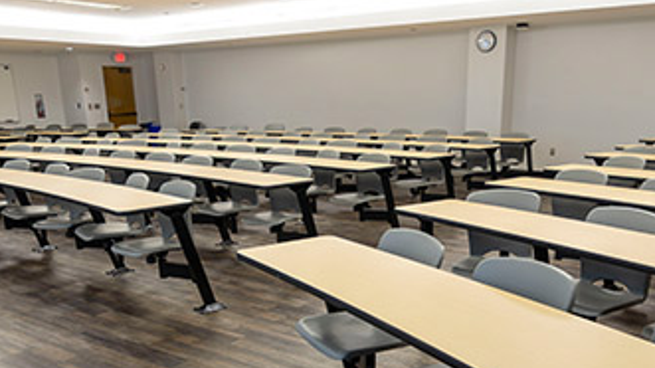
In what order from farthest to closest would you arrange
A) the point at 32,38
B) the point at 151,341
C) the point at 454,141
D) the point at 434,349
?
the point at 32,38, the point at 454,141, the point at 151,341, the point at 434,349

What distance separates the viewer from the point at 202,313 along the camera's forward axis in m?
4.25

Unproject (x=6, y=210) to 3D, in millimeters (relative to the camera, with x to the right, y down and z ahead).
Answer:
(-3211, 275, 5605)

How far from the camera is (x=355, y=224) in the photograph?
7048mm

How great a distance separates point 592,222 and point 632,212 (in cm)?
27

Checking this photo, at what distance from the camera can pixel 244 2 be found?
11.5 meters

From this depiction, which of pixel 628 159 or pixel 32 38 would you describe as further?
pixel 32 38

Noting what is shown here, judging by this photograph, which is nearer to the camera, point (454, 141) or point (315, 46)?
point (454, 141)

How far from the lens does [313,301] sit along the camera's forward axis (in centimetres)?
448

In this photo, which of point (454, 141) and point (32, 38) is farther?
point (32, 38)

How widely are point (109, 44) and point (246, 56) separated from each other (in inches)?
132

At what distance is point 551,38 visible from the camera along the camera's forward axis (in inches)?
423

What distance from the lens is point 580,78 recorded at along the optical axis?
415 inches

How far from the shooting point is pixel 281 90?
14.5 m

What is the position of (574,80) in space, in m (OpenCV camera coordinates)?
(4.48, -1.86, 10.60)

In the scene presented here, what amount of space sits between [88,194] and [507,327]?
3614mm

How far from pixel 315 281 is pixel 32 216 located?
13.0 feet

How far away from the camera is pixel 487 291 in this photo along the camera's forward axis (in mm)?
2453

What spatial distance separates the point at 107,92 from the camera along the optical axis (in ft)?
54.1

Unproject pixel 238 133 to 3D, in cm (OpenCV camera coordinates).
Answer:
(-182, -100, 1157)

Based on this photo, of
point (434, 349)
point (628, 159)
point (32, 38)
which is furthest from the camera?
point (32, 38)

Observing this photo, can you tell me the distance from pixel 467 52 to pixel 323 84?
12.1 ft

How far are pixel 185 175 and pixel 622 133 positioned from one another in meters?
8.04
